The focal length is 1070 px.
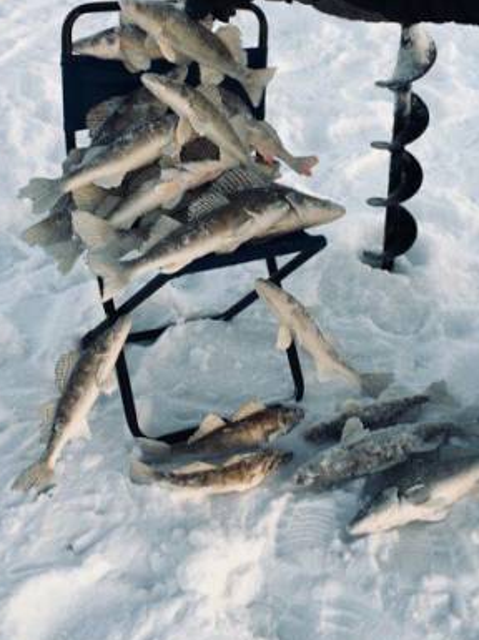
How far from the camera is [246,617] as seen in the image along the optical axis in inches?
116

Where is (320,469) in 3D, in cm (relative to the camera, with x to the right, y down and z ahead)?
(25, 46, 327)

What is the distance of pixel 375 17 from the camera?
3544 millimetres

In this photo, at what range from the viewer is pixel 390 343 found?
12.8 feet

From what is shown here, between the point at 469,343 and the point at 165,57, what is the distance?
1.51 m

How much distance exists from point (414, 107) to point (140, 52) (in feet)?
3.87

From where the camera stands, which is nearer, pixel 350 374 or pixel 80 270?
pixel 350 374

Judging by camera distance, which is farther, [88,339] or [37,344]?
[37,344]

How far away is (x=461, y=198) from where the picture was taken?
14.9ft

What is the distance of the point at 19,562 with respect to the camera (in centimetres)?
310

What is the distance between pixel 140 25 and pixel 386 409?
146cm

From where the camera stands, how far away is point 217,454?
3.37 meters

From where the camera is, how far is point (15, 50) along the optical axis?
5.49 metres

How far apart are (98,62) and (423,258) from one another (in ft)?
4.99

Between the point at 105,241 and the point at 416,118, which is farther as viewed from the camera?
the point at 416,118

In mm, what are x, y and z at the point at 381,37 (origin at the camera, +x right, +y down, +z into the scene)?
(755, -1505, 5568)

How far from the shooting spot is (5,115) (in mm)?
5023

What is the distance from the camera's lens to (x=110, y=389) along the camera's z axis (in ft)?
10.8

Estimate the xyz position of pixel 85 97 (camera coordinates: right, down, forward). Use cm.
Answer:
(-52, -75, 359)

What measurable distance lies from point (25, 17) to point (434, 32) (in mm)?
2210

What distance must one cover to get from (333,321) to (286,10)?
8.33ft
